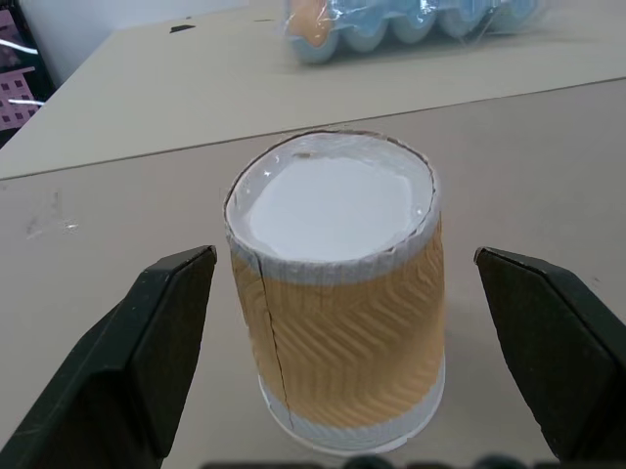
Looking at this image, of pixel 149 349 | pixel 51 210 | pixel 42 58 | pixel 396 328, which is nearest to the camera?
pixel 149 349

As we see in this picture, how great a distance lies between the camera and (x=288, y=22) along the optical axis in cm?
35.2

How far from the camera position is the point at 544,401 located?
0.07 meters

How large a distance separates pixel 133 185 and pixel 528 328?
253mm

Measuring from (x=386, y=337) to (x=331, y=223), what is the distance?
31 millimetres

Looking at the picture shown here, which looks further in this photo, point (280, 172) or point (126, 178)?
point (126, 178)

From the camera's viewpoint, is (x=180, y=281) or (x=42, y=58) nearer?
(x=180, y=281)

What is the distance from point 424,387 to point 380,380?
0.02 metres

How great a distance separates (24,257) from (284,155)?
0.638 feet

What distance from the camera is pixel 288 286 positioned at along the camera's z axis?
8.5cm

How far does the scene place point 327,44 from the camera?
34.8 centimetres

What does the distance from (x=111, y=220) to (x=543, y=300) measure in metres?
0.23

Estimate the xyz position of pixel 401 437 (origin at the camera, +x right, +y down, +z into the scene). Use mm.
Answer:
(26, 60, 114)

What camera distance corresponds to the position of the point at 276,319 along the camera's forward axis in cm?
9.2

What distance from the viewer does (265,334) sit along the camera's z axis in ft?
0.32

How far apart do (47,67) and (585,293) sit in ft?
2.52

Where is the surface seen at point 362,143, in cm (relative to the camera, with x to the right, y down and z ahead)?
(1.4, -2.7, 11.1)

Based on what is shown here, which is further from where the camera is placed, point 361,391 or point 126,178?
point 126,178

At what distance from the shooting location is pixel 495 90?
0.922ft

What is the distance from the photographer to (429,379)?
0.11 m

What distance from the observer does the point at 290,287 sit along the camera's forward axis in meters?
0.09

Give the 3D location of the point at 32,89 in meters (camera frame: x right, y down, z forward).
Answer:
(-0.430, -0.225, 0.587)

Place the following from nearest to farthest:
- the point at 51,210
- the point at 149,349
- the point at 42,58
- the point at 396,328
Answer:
the point at 149,349
the point at 396,328
the point at 51,210
the point at 42,58
